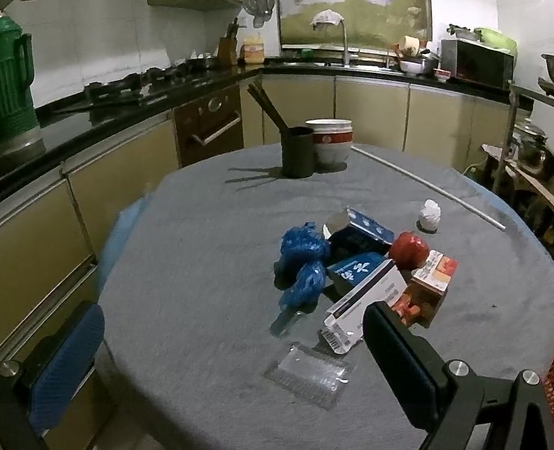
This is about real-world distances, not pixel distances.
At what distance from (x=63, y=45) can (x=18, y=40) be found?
67.9 centimetres

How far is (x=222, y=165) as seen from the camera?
2.471ft

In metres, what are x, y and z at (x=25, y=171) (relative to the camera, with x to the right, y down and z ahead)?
(-0.422, -0.090, 0.378)

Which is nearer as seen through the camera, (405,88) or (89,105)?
(89,105)

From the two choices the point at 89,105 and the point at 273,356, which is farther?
the point at 89,105

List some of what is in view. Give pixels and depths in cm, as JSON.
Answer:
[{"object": "white labelled packet", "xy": [354, 309], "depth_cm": 32.3}, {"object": "red wrapper ball", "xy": [410, 249], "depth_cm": 36.6}, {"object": "white rod", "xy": [431, 186], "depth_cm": 65.9}, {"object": "dark chopstick cup", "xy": [298, 152], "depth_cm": 66.5}, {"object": "crumpled white paper ball", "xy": [429, 216], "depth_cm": 49.9}, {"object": "orange box", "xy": [433, 278], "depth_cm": 34.7}]

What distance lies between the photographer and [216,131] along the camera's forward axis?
3.566ft

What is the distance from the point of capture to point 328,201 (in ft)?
1.964

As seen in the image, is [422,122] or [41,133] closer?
[41,133]

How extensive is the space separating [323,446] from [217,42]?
243.4cm

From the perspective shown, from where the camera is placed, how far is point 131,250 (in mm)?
456

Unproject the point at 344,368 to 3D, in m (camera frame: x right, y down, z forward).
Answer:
(0.077, 0.153, 0.297)

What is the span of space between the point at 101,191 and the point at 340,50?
6.471 ft

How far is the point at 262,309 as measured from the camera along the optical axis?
37.0 cm

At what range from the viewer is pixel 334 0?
1717mm

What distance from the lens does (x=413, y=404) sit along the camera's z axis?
73mm

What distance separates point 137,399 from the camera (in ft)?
0.847

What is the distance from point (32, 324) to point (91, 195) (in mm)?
308
